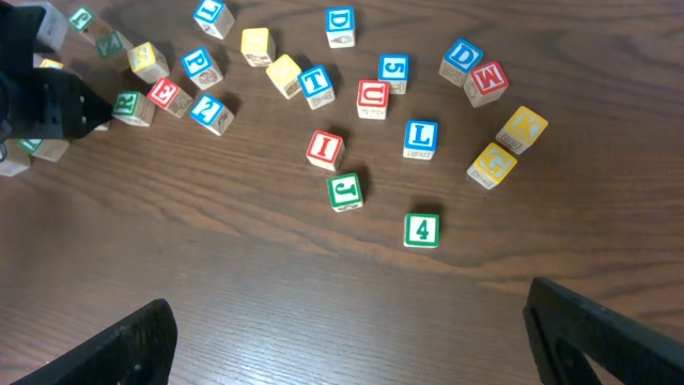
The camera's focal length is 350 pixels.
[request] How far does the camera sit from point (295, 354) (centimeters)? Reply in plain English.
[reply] Relative to the camera, point (295, 354) sits at a depth of 34 centimeters.
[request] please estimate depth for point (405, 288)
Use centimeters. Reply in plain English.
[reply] Along the camera's viewing axis, point (405, 288) is 34 centimeters out.
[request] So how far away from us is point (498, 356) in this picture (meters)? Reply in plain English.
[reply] Along the camera's viewing axis, point (498, 356) is 0.32 meters out.
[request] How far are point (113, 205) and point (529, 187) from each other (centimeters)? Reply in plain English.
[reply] The straight-line distance between point (113, 205) and point (529, 187) is 46 centimeters.
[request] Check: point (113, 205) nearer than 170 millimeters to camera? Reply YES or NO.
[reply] NO
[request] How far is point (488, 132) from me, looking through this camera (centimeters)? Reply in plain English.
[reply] From the viewpoint of this photo, point (488, 132) is 36 centimeters away.
